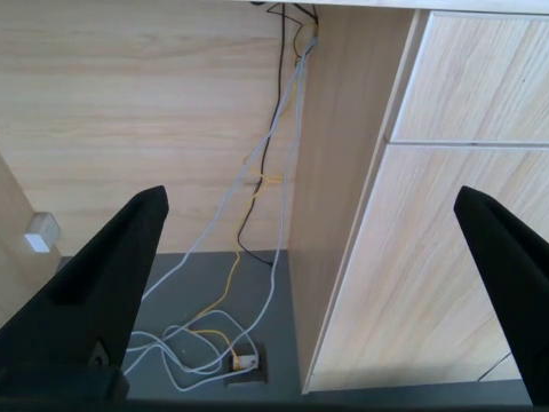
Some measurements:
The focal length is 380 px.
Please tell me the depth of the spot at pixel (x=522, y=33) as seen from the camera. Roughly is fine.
32 cm

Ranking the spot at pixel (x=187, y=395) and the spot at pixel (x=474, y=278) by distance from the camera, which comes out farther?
The spot at pixel (x=187, y=395)

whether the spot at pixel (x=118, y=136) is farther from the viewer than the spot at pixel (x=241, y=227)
No

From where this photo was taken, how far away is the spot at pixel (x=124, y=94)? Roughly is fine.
91 cm

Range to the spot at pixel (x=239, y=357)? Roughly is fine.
108 cm

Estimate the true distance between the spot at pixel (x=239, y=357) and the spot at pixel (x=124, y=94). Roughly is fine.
75 cm

